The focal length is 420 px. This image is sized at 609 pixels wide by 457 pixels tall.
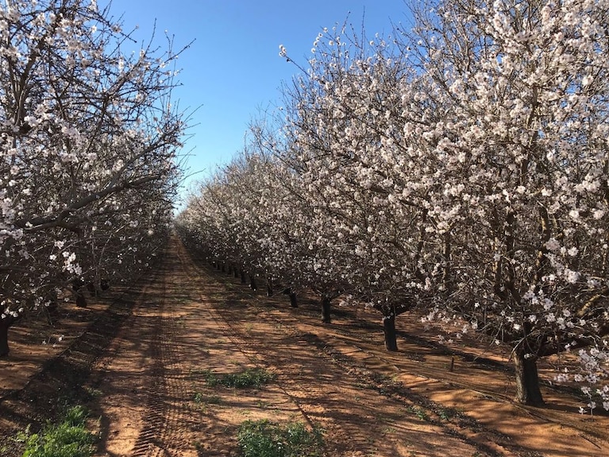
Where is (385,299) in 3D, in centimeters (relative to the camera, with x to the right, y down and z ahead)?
(217, 190, 1129)

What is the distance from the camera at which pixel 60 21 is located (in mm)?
5308

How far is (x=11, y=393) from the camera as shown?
8.90 metres

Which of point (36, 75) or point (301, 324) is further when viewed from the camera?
point (301, 324)

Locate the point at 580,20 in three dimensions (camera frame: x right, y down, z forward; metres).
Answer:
(3.84, -2.89, 5.86)

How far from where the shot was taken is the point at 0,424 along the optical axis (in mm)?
7672

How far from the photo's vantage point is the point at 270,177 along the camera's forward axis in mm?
18527

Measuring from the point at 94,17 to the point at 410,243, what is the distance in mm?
7574

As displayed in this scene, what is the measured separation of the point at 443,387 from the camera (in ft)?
30.9

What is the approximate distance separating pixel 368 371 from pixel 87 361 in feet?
24.8

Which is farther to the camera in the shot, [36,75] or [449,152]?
[449,152]

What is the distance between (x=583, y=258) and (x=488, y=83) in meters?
3.38

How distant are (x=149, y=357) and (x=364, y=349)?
6.26m

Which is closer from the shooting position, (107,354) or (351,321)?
(107,354)

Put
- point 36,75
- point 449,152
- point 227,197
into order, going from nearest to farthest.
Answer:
point 36,75, point 449,152, point 227,197

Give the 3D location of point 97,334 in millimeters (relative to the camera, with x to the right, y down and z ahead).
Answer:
(-7129, 3635, 14473)

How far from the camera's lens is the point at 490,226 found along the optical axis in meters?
7.34

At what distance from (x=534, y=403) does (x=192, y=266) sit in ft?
126

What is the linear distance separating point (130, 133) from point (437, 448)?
8315 mm

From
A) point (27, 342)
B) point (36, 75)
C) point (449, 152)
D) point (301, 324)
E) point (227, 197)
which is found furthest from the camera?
point (227, 197)

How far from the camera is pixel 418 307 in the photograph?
35.1 feet

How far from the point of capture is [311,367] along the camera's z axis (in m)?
10.9

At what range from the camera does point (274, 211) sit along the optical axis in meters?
17.3
